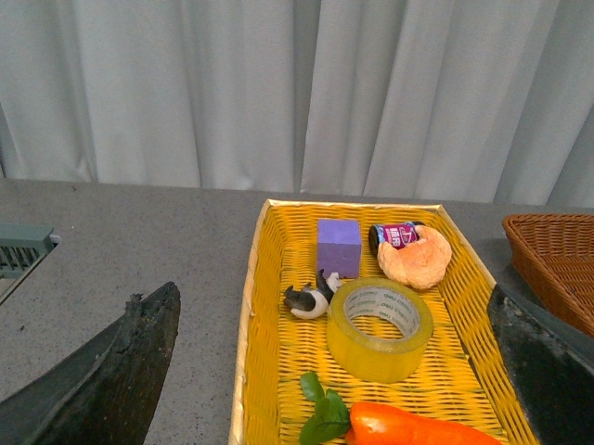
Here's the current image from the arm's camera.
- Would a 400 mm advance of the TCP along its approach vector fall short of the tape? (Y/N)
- N
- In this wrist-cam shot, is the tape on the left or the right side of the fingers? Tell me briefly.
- Looks like right.
